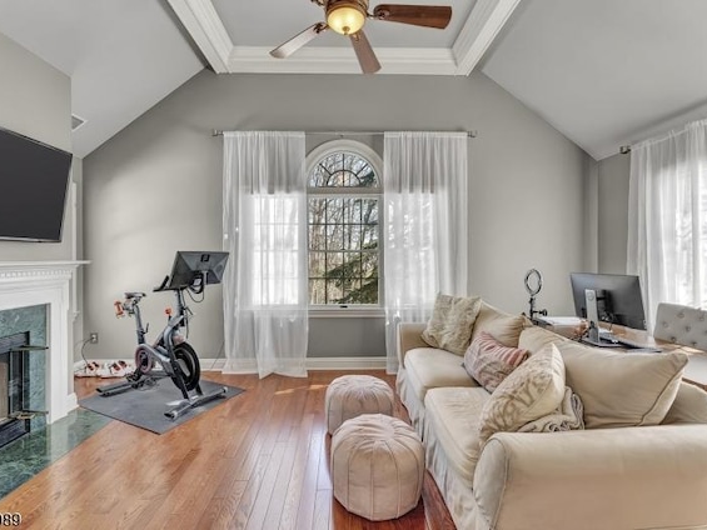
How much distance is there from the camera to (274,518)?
2.03 m

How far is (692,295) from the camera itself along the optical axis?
3259 millimetres

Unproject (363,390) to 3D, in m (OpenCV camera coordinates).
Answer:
(0.07, 0.91, 2.86)

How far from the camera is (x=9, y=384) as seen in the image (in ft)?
9.70

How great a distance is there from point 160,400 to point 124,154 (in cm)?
274

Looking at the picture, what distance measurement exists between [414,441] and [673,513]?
1.07 m

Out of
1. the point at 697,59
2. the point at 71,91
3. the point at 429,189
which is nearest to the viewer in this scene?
the point at 697,59

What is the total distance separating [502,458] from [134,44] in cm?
414

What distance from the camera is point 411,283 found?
439 cm

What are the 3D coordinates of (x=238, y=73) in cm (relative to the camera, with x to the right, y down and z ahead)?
(-129, -215, 443)

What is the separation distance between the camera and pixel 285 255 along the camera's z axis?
435cm

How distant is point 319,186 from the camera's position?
15.2 ft

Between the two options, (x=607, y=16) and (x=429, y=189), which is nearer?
(x=607, y=16)

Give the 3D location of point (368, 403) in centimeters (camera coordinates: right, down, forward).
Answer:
(11, 98, 280)

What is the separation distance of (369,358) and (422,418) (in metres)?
1.90

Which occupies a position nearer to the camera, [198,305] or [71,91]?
[71,91]

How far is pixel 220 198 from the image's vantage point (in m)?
4.51

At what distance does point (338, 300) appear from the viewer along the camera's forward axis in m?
4.70

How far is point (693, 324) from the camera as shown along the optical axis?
8.42 ft

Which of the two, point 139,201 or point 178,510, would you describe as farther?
point 139,201

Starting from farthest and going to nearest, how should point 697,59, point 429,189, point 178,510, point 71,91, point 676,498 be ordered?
point 429,189 → point 71,91 → point 697,59 → point 178,510 → point 676,498

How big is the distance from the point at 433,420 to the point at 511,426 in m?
0.74

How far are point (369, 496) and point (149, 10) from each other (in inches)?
155
